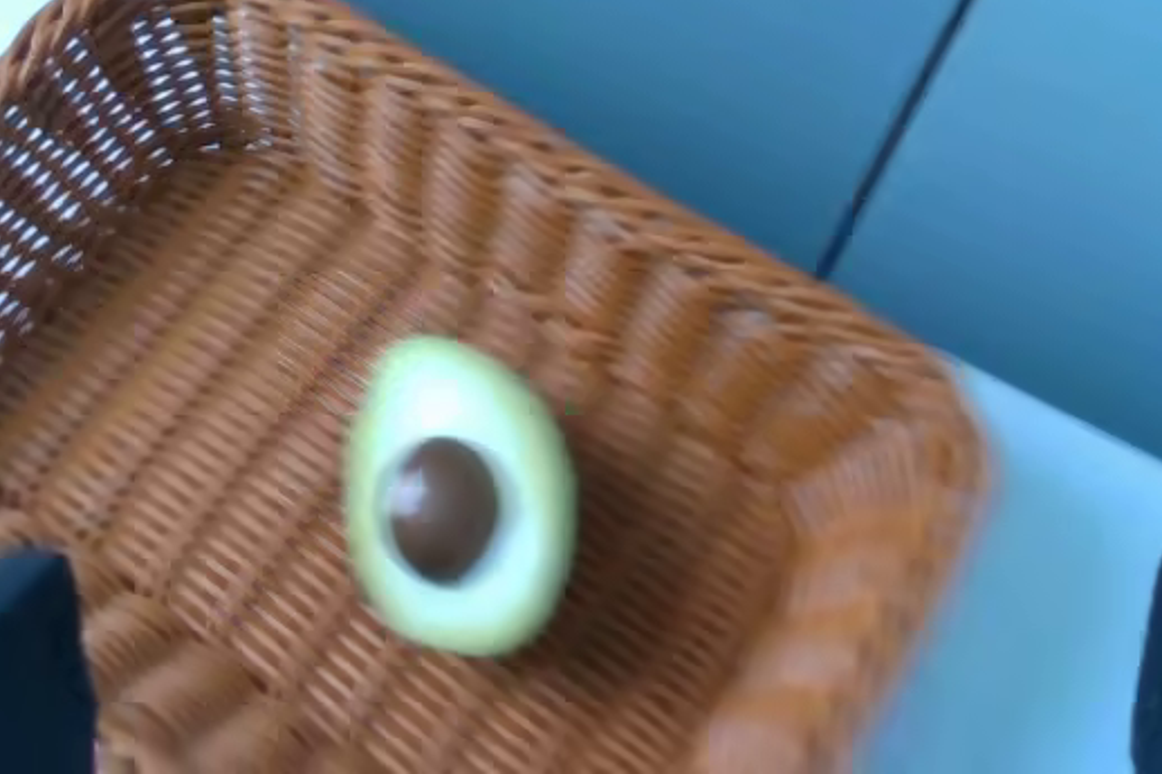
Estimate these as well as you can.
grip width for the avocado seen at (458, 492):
6.6 cm
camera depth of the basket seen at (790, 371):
39.4 cm
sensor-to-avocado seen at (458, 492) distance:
36.1 cm
